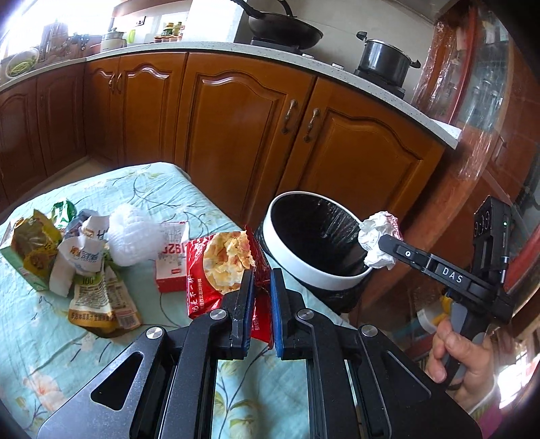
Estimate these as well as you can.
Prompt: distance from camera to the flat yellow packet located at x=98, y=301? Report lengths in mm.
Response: 145 millimetres

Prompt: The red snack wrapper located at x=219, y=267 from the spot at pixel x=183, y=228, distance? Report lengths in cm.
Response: 13.9 centimetres

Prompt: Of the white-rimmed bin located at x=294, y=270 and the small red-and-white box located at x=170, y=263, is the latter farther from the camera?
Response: No

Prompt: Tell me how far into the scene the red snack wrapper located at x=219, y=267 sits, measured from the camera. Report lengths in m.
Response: 0.127 metres

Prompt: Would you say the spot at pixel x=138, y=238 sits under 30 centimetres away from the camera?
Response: Yes

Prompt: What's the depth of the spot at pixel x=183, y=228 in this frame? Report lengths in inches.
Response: 9.7 inches

